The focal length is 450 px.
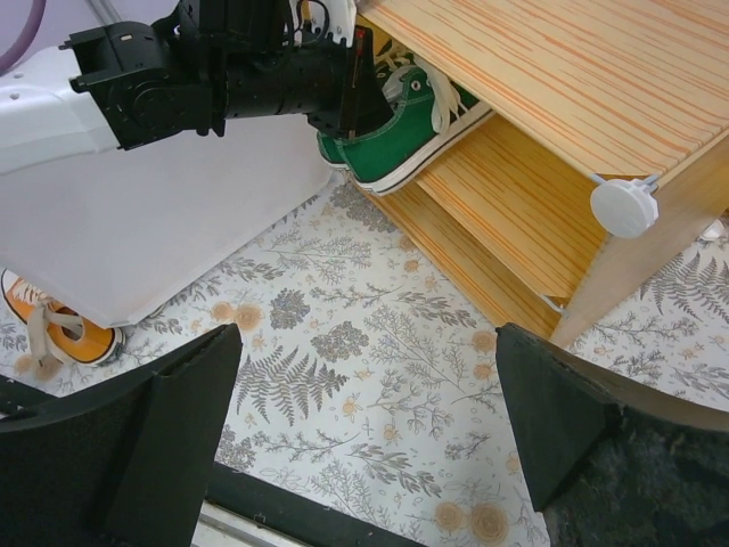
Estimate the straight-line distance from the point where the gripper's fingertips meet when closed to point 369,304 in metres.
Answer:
0.450

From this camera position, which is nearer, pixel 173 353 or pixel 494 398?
pixel 173 353

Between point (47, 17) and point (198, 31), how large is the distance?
76.3 cm

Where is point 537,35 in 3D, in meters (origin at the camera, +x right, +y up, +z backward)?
(0.127, 0.184, -0.333)

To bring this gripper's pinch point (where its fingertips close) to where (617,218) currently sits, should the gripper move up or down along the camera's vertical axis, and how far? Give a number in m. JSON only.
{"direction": "up", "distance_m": 0.052}

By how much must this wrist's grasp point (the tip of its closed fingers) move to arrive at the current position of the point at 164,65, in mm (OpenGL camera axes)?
(-138, 164, -151)

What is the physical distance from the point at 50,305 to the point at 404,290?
0.474 m

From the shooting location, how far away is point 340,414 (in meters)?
0.534

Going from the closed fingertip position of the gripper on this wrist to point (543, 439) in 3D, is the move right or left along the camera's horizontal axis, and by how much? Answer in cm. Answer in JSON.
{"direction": "right", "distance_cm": 4.3}

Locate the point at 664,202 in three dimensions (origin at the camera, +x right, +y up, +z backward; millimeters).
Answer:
(194, 50, -290)

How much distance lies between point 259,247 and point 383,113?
12.13 inches

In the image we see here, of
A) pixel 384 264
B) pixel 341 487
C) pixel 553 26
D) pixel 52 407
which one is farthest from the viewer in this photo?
pixel 384 264

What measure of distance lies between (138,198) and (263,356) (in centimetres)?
24.2

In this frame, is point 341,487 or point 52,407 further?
point 341,487

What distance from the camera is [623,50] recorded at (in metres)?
0.313

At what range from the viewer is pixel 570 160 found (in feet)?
0.889

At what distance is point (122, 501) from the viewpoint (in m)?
0.079

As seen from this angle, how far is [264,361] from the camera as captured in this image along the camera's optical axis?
22.80 inches

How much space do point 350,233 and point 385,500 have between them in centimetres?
36.0

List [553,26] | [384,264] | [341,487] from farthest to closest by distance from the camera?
[384,264] > [341,487] > [553,26]

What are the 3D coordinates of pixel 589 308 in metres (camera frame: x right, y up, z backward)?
(0.214, -0.029, -0.430)

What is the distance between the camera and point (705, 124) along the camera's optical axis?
0.270m

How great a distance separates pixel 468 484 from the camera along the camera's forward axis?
0.478 metres

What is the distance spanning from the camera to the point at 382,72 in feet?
1.470

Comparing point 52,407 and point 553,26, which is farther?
point 553,26

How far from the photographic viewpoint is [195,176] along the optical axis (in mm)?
523

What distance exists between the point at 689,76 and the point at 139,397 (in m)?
0.364
